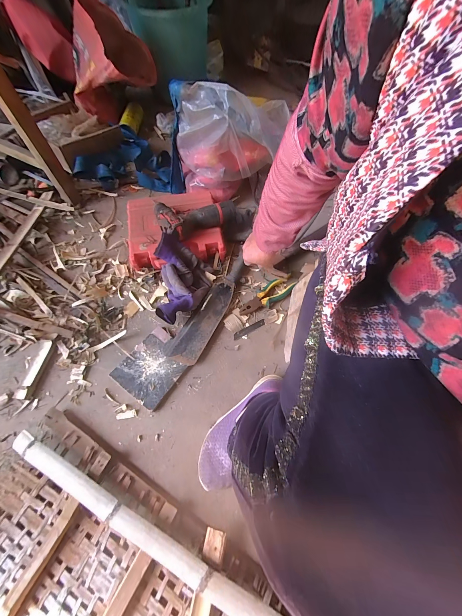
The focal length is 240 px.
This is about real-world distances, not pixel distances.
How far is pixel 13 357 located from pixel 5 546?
1.165ft

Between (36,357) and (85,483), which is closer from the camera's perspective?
(85,483)

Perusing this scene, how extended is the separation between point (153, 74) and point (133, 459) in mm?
1266

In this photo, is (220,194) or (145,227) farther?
(220,194)

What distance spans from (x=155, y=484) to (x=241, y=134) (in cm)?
82.2

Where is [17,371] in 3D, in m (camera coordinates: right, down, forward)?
(-0.489, 0.146, 0.554)

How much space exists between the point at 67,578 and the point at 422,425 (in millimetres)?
595

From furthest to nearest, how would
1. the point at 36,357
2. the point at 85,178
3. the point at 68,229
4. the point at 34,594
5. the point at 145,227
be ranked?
the point at 85,178 → the point at 68,229 → the point at 145,227 → the point at 36,357 → the point at 34,594

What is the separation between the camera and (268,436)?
187mm

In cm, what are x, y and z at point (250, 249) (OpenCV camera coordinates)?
(4.3, -12.9, 53.7)

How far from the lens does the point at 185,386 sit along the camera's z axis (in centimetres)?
55.4

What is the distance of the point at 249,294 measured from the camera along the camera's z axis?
67.1 centimetres

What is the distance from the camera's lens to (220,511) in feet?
1.490

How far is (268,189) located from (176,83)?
0.406 metres

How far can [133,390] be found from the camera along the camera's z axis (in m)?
0.534

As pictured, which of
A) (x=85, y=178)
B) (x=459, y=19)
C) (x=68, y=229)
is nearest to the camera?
(x=459, y=19)

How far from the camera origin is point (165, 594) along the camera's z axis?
1.303 ft

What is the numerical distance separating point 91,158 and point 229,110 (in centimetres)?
54.3

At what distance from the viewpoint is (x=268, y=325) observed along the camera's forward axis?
625mm

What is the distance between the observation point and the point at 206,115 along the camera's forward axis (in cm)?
58.3

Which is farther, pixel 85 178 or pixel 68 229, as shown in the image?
pixel 85 178

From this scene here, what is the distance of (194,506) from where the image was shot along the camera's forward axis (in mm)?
454

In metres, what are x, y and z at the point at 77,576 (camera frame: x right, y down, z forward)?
(-0.256, 0.446, 0.403)
